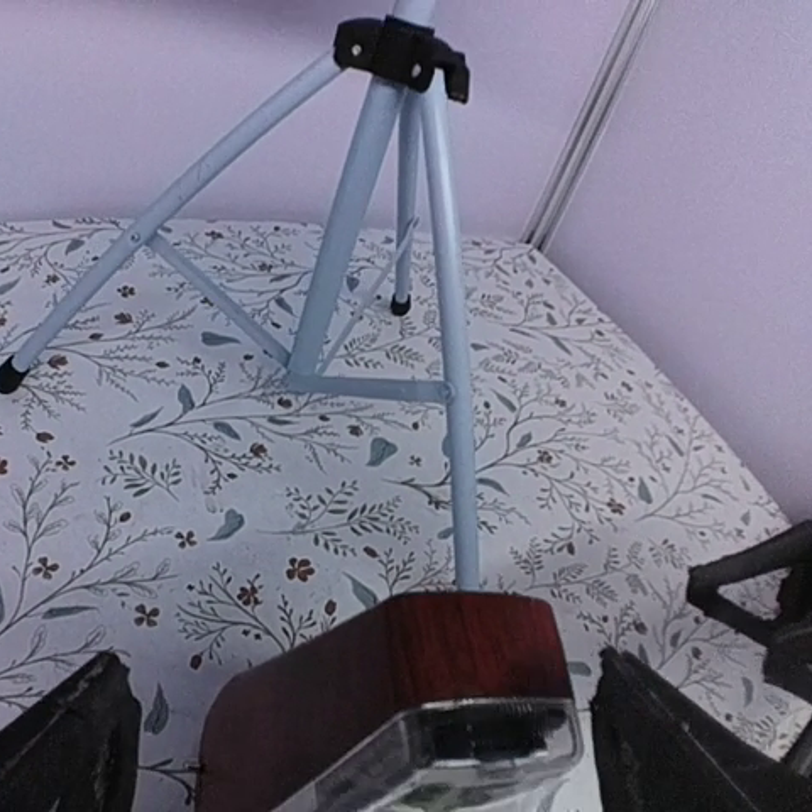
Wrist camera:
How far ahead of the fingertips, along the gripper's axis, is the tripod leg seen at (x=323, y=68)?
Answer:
Around 229 mm forward.
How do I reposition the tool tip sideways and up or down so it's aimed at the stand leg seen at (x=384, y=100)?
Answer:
Slide 10 mm to the right and 109 mm up.
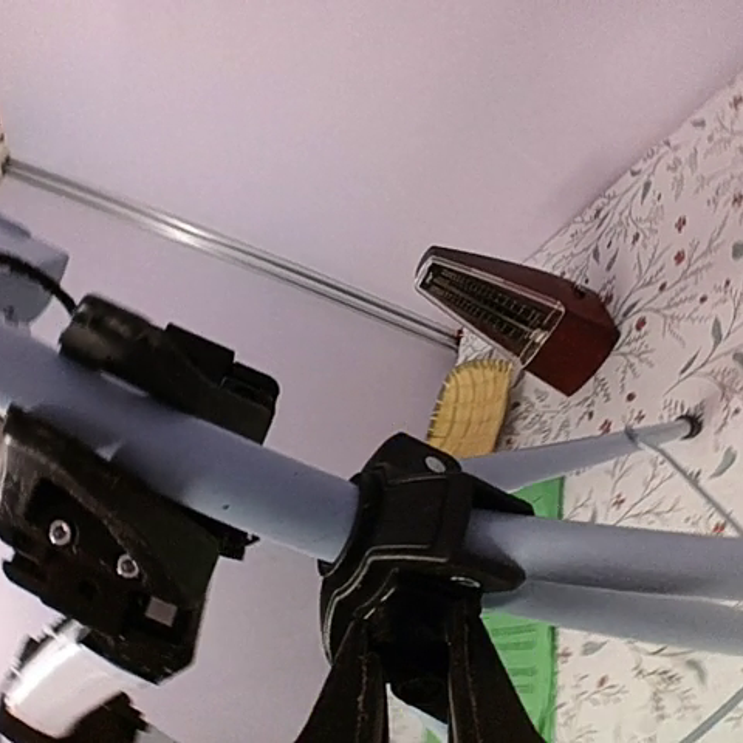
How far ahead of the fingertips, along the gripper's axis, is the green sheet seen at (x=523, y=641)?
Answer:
Around 232 mm forward.
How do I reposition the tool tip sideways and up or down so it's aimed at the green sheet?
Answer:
Slide 106 mm to the right and 336 mm down.
